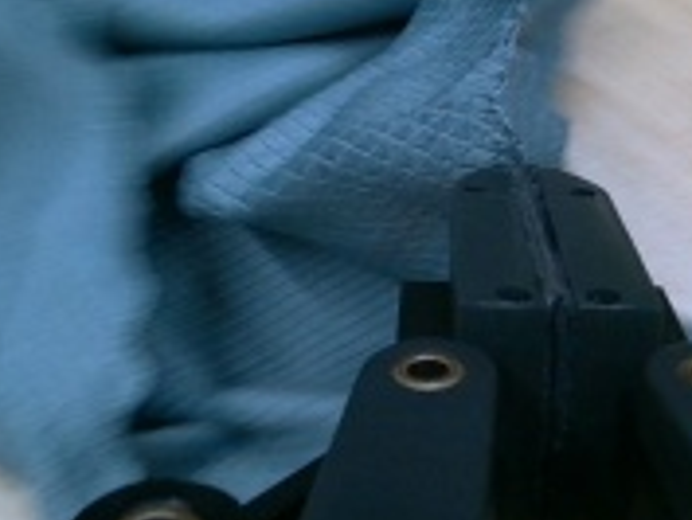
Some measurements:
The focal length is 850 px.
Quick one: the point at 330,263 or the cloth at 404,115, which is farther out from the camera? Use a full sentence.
Out of the cloth at 404,115 and the point at 330,263, the one further from the camera is the point at 330,263.
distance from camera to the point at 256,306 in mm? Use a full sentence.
Measured from the camera, the point at 256,306 is 134mm away.
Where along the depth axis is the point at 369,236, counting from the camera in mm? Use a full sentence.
The scene depth at the point at 369,236 is 125mm.
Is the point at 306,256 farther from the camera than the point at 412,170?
Yes
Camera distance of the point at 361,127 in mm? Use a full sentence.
The camera is separated from the point at 361,127 by 113mm.
